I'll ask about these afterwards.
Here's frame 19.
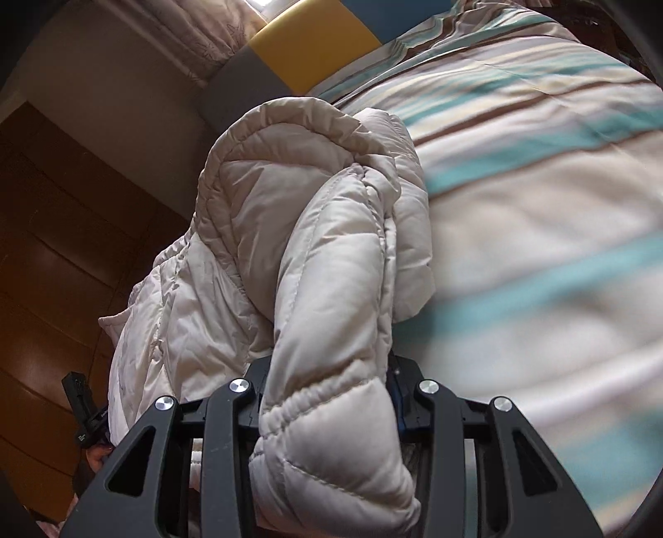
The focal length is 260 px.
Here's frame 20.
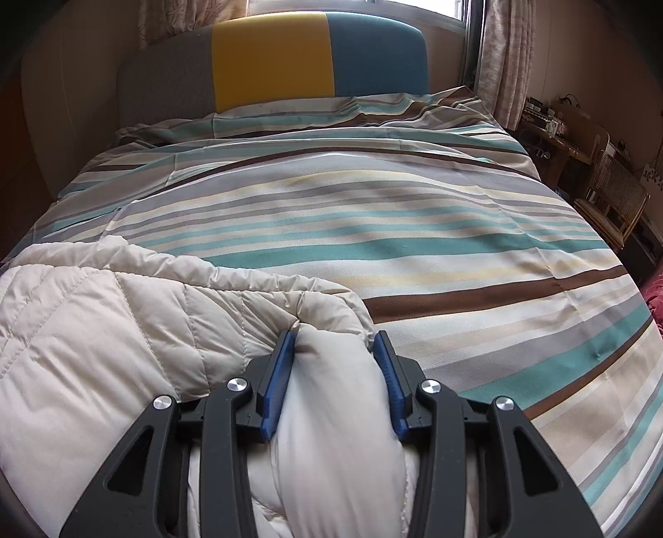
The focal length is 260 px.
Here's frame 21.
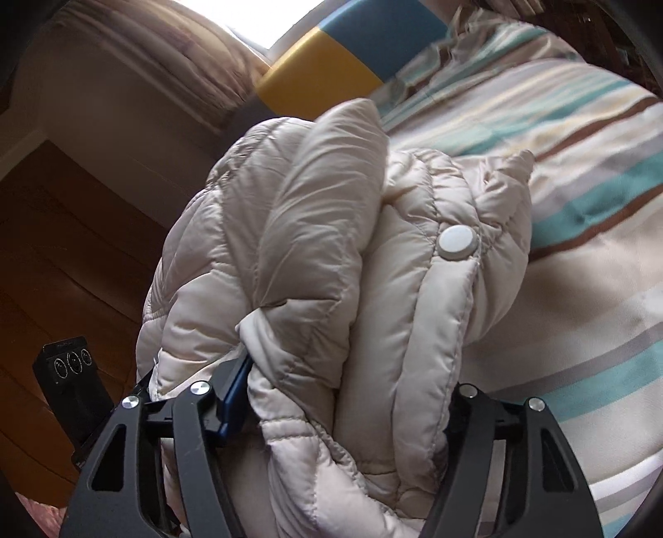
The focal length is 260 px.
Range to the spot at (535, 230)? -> 12.9cm
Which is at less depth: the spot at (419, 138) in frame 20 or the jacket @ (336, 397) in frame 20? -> the jacket @ (336, 397) in frame 20
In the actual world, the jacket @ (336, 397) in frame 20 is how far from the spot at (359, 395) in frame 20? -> 0.8cm
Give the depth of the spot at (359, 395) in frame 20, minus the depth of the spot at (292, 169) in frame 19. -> -3.8cm
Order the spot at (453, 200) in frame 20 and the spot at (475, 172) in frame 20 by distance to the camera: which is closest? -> the spot at (453, 200) in frame 20
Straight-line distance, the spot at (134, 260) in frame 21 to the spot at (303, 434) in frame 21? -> 187.3cm
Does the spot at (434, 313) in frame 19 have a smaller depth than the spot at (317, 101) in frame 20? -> yep
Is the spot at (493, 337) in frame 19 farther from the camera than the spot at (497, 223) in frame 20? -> nope
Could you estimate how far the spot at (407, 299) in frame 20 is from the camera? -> 14.7cm
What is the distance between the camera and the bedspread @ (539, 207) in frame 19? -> 11.4cm
